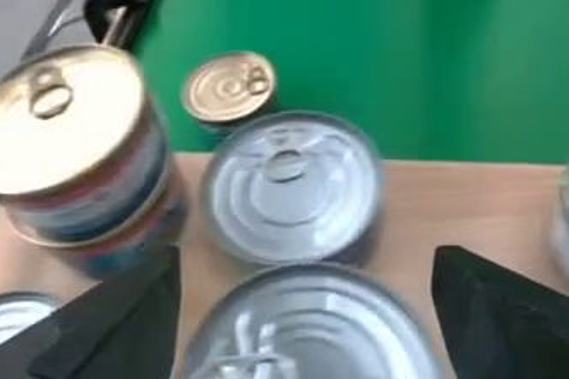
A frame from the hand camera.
Are the gripper fingertips closer than 3.3 cm to the silver-lidded can seen at (304,371)? Write 1 for yes and 0 for no. Answer: 0
